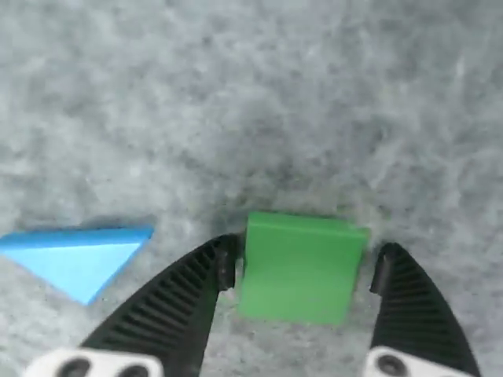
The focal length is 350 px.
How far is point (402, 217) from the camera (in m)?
0.112
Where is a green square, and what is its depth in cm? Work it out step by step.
Pixel: (302, 259)
Edge pixels: (245, 263), (356, 275)
Span in pixels = sqrt((356 - 245)^2 + (275 - 263)^2) = 112 px
True span ≈ 3.6 cm
Depth = focal length * true span / span in pixels = 350 * 3.6 / 112 = 11.2 cm
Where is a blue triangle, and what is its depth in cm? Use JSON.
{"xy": [79, 261], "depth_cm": 11.1}
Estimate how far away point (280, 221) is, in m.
0.109
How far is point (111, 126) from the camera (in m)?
0.103
